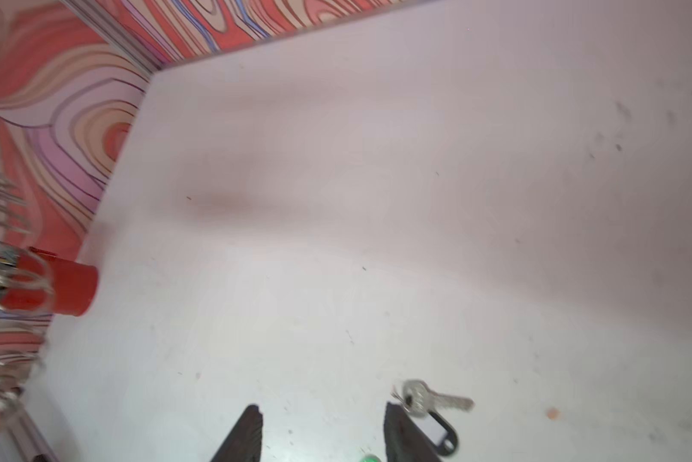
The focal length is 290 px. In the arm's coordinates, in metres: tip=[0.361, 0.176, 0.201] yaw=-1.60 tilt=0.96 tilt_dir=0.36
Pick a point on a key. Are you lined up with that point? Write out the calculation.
Key: at (419, 399)
Where the gripper would land if lowered straight down: (417, 398)
Error right in the image ≈ 0.001 m
Error up in the image ≈ -0.002 m
Image right, in the arm's axes = (cos(yaw), sin(yaw)) = (cos(-1.60), sin(-1.60)) = (-0.029, -1.000)
Image up, in the arm's axes = (-sin(yaw), cos(yaw)) = (1.000, -0.029)
Move = error right × image right + error up × image up = 0.001 × (-0.029, -1.000) + (-0.002) × (1.000, -0.029) = (-0.002, -0.001) m
Goal = tip + move = (0.361, 0.176) + (-0.002, -0.001) = (0.359, 0.175) m
Length of the move = √((-0.002)² + (-0.001)²) = 0.002 m
Lined up (within 0.02 m)? 0.002 < 0.02, so yes
